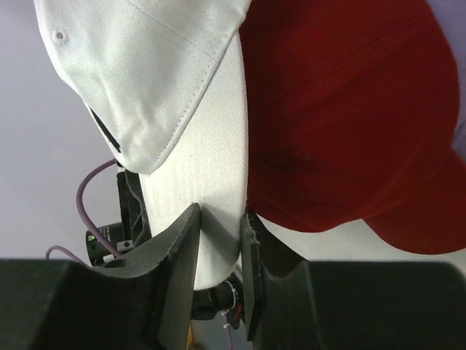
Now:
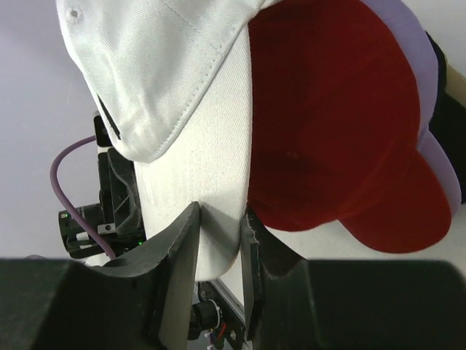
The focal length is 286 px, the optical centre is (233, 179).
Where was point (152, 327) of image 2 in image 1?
on the gripper
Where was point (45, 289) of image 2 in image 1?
on the gripper
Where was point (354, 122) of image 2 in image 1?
[377, 118]
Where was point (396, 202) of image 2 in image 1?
[425, 203]
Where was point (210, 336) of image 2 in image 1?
[226, 315]
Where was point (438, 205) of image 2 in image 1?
out of view
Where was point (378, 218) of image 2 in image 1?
[404, 218]
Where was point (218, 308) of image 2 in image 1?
[234, 289]
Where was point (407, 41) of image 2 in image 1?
[449, 17]
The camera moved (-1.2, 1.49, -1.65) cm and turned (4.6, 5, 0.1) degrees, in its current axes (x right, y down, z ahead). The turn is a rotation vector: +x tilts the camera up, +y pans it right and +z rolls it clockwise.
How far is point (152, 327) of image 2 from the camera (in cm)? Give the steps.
In image 1: it moves with the camera, so can't triangulate
Depth ≈ 6.5 cm
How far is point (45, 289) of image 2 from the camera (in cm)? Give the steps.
In image 1: it moves with the camera, so can't triangulate
Depth ≈ 3.2 cm
